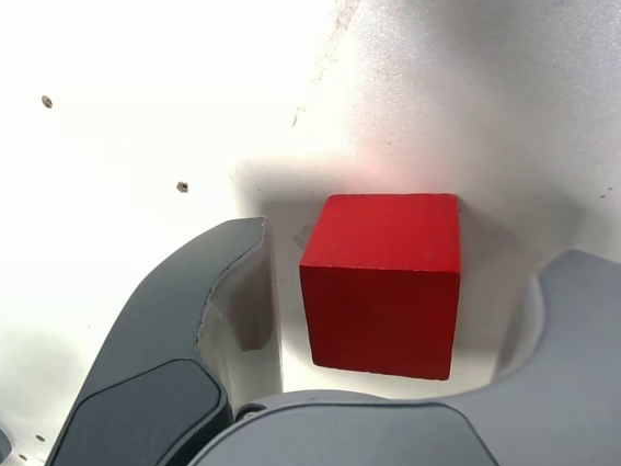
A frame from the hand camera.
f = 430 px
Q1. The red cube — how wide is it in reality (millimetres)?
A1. Around 38 mm across.

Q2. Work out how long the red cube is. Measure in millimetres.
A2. About 53 mm, I think.

